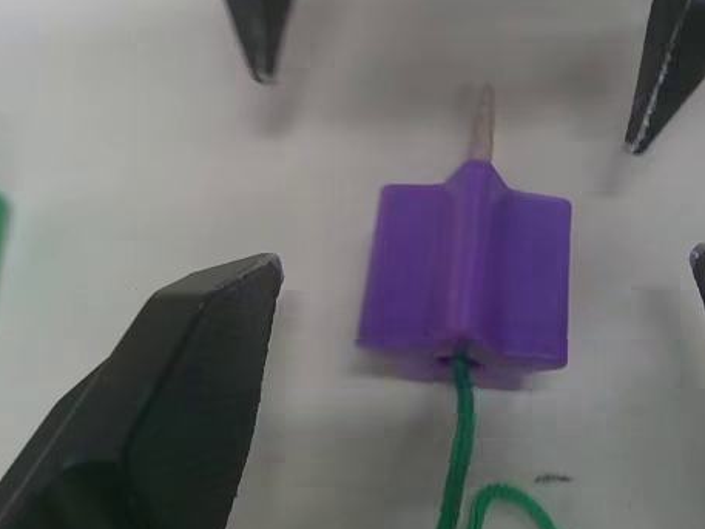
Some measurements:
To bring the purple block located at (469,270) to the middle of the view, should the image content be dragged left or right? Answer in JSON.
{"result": "left"}
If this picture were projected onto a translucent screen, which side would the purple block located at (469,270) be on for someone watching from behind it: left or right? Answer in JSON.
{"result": "left"}
